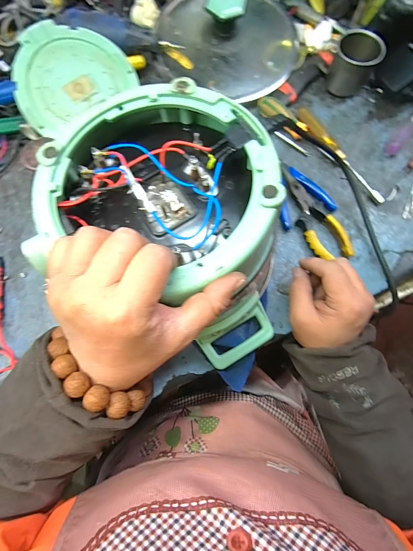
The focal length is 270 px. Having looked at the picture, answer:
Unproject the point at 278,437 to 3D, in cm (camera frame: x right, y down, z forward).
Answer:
(8.8, 19.8, 33.4)

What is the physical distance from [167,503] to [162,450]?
0.12 meters

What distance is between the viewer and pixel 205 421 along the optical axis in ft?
1.11

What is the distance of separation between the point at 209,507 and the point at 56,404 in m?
0.14

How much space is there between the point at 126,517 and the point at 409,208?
491mm

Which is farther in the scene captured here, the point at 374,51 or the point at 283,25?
the point at 283,25

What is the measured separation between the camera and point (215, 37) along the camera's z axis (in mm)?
442

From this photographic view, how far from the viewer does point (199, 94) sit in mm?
259

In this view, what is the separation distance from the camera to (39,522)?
0.25 meters

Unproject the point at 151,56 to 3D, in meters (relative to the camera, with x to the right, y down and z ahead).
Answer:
(-0.093, -0.368, 0.462)

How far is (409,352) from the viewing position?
43.42 inches

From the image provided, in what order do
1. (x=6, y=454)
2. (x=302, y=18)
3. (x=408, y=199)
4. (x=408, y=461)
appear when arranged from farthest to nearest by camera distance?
(x=302, y=18) > (x=408, y=199) > (x=408, y=461) > (x=6, y=454)

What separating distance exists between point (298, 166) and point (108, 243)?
0.35 meters

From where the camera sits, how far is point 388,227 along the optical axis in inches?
15.49

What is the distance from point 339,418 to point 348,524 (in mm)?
103

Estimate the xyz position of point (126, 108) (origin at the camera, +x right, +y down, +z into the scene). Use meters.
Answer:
(-0.078, -0.162, 0.267)

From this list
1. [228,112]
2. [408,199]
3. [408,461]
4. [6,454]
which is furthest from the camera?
[408,199]

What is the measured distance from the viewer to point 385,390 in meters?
0.31

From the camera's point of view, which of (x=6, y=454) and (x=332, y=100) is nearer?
(x=6, y=454)

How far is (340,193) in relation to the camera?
0.41m

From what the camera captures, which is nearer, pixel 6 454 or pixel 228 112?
pixel 6 454

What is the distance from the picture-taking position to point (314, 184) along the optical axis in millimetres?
400

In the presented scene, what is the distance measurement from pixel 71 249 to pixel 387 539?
32.6 centimetres
